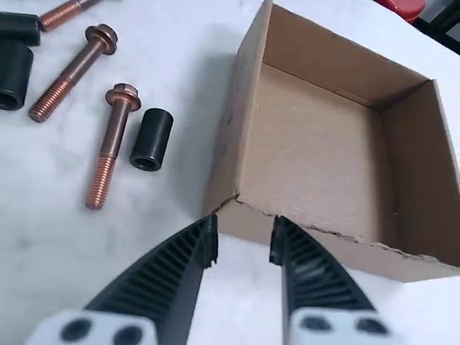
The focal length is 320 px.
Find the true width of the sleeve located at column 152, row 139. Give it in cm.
1.6 centimeters.
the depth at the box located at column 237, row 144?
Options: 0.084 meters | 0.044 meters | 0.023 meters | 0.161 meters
0.161 meters
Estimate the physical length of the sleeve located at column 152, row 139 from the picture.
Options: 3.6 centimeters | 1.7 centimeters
3.6 centimeters
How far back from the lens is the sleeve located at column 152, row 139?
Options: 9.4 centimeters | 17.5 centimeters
17.5 centimeters
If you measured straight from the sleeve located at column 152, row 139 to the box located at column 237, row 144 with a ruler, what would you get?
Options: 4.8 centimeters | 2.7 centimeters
4.8 centimeters
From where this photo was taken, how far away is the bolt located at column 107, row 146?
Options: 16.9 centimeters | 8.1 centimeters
16.9 centimeters
